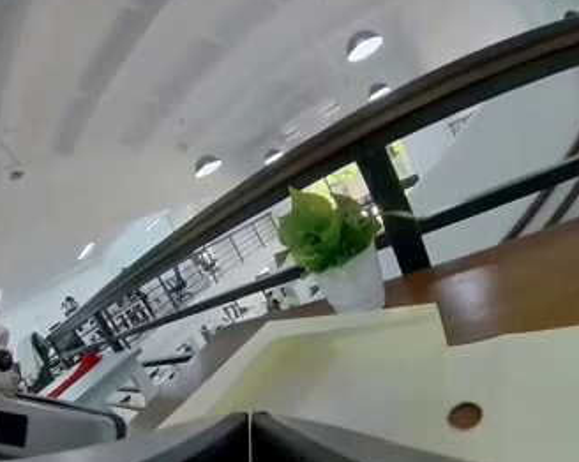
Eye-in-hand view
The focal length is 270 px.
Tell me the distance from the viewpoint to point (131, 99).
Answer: 361.4 centimeters
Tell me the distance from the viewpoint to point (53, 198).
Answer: 357.3 centimeters
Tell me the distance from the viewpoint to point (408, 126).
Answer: 44.0 centimeters
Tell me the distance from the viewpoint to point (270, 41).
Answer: 390.2 centimeters
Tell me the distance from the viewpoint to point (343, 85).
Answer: 510.5 centimeters
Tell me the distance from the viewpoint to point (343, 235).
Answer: 36.3 centimeters
